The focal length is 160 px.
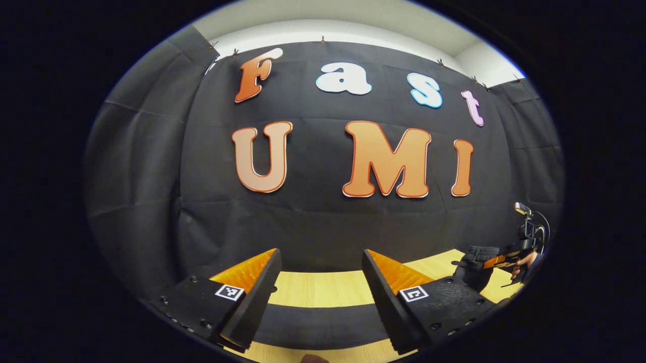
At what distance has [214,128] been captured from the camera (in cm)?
57.1

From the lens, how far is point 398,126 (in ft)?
1.794

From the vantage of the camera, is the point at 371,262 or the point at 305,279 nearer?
the point at 371,262

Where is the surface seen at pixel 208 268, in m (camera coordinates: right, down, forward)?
(-0.613, 0.505, 0.588)

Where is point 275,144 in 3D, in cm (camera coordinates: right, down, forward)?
(-18.7, -18.3, 58.9)

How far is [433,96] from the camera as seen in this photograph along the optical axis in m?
0.500

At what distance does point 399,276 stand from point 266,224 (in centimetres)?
63.5

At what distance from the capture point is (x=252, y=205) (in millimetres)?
639

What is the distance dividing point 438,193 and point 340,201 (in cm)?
42.1

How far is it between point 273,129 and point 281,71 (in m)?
0.339

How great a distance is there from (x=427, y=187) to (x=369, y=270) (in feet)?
1.934

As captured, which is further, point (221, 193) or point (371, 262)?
point (221, 193)

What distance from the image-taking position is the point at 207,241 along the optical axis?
0.599 meters

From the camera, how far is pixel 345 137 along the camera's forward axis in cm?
57.3

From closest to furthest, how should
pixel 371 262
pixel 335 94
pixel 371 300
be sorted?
pixel 371 262 < pixel 371 300 < pixel 335 94

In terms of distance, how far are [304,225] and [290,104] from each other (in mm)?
560

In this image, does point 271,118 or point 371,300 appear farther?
point 271,118

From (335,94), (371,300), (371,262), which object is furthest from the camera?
(335,94)

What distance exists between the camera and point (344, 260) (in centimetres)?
64.4

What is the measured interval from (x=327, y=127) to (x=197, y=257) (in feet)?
3.101

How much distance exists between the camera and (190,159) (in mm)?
547

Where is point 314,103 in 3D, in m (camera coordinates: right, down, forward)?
(-0.034, -0.369, 0.561)

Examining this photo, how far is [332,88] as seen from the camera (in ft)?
1.796
